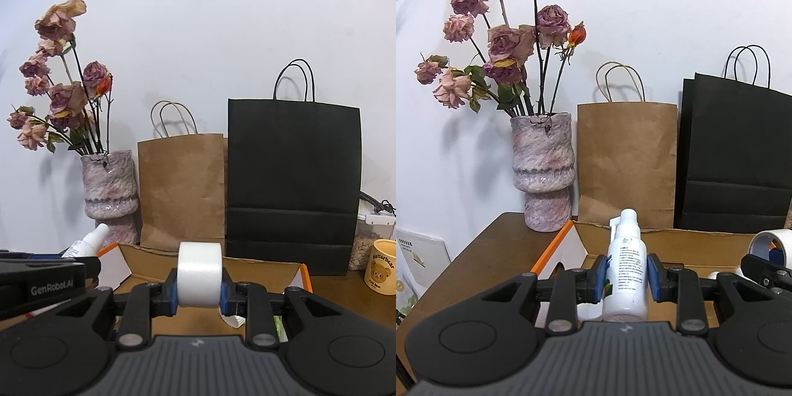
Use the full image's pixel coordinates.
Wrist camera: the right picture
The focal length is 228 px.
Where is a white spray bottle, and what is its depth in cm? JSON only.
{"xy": [627, 268], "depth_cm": 13.3}
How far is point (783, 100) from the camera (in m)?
0.34
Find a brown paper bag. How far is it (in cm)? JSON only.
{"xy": [627, 161], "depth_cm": 44.3}
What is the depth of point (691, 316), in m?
0.06
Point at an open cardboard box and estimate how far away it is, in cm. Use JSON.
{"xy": [689, 243], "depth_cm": 35.2}
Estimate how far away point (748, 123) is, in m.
0.36
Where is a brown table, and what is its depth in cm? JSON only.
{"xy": [486, 250], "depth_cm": 37.5}
